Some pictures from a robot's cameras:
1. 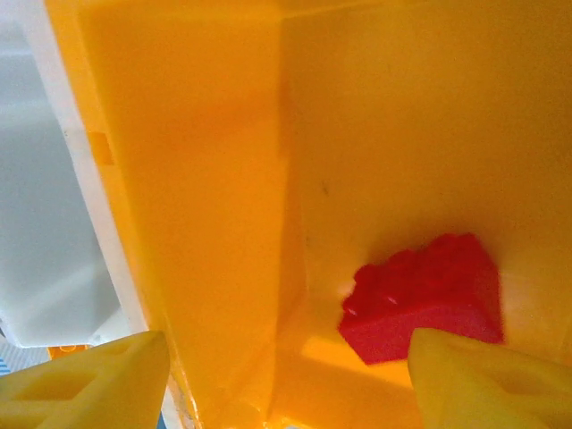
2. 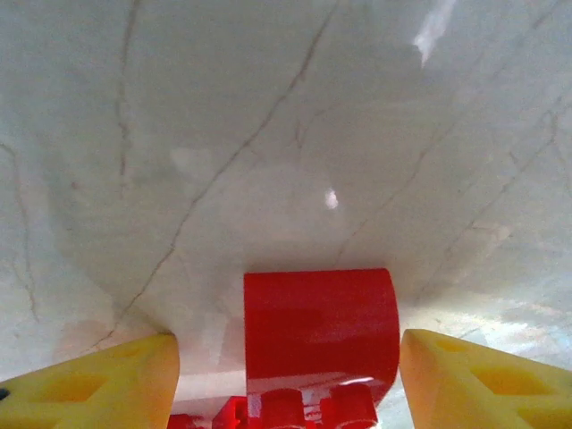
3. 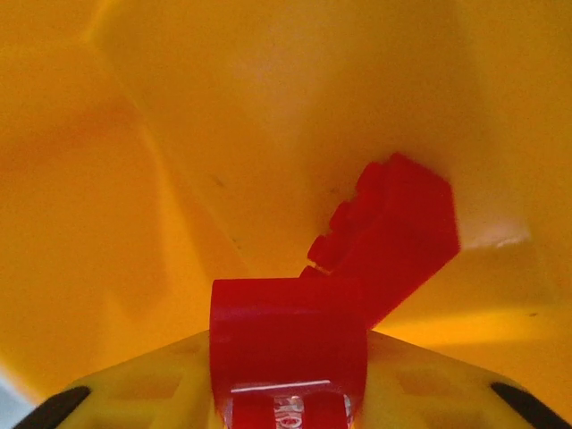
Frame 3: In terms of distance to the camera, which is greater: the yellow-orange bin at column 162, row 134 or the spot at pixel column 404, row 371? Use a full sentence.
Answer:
Between the yellow-orange bin at column 162, row 134 and the spot at pixel column 404, row 371, the more distant from the lens is the yellow-orange bin at column 162, row 134.
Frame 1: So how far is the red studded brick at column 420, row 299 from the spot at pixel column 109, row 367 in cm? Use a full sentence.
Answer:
The estimated distance from the spot at pixel column 109, row 367 to the red studded brick at column 420, row 299 is 8.5 centimeters.
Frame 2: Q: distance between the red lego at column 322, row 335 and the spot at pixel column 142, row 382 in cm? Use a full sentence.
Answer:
A string stretched from the red lego at column 322, row 335 to the spot at pixel column 142, row 382 would measure 3.8 centimeters.
